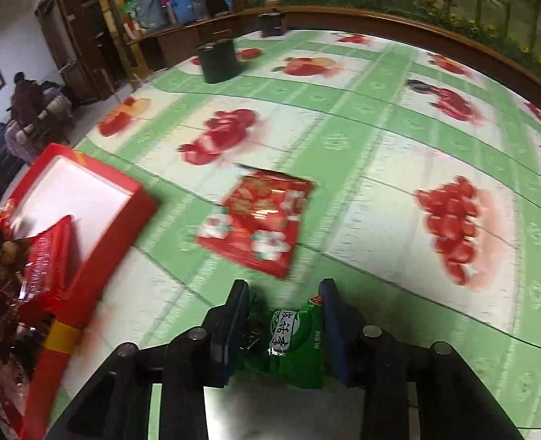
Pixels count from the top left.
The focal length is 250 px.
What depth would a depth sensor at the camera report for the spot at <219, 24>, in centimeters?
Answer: 103.3 cm.
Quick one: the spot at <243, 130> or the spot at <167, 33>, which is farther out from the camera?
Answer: The spot at <167, 33>.
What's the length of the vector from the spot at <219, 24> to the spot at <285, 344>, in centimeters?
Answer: 151.7 cm.
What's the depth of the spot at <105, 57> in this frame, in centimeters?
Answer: 230.5 cm.
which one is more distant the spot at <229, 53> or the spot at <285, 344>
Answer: The spot at <229, 53>.
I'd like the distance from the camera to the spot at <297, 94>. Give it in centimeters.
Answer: 24.5 cm.
